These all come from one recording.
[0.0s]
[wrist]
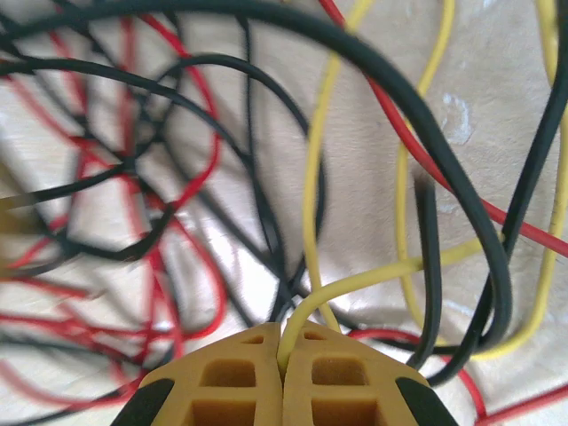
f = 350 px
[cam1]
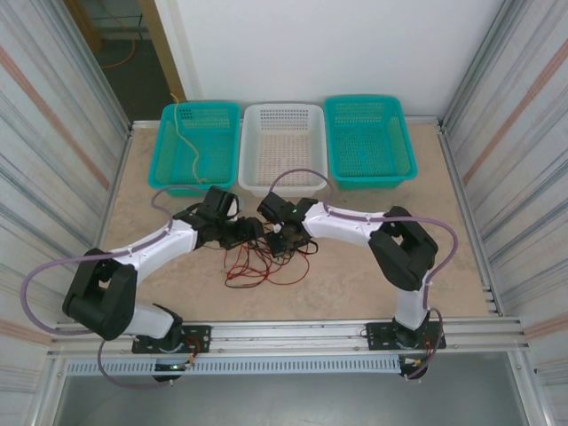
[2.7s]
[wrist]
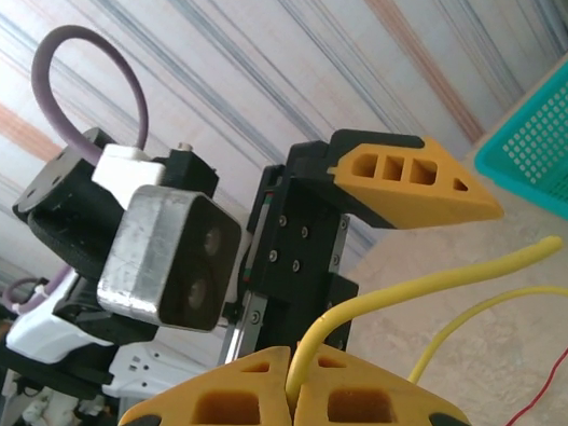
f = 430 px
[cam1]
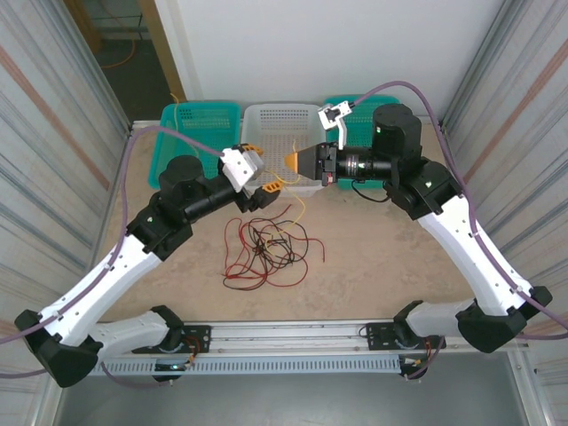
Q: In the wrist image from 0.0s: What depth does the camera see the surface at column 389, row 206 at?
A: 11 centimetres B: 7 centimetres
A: A
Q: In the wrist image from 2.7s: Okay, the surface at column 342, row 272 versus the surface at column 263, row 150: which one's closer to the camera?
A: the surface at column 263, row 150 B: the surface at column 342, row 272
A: A
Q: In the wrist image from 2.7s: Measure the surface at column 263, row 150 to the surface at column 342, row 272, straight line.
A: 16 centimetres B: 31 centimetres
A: B
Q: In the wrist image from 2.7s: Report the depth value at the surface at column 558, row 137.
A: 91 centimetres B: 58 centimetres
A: B
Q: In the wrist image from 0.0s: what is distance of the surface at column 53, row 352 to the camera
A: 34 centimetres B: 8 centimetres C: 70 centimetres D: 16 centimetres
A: D
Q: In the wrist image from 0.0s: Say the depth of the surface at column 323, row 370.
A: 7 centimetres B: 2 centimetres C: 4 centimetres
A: A
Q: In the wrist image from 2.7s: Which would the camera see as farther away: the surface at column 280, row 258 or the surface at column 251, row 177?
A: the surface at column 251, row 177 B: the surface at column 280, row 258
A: A
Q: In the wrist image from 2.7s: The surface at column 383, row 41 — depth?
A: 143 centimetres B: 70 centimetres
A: B
